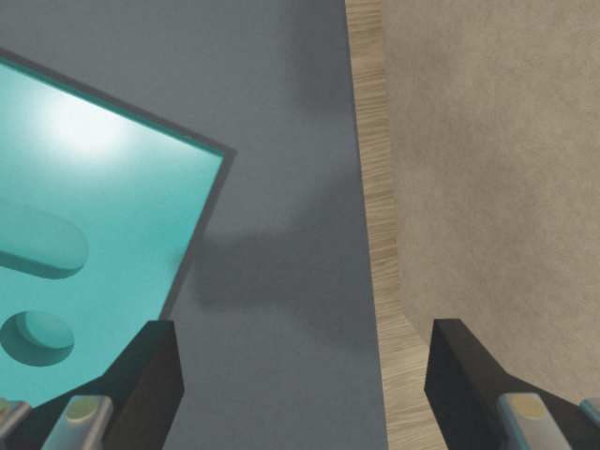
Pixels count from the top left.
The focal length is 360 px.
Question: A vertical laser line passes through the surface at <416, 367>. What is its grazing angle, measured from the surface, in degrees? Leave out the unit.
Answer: 90

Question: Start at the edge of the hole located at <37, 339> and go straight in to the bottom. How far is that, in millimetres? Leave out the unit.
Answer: 10

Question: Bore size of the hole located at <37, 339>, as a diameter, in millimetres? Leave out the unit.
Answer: 22

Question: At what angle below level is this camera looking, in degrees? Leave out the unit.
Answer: 68

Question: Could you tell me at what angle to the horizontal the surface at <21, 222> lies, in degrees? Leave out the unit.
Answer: 0

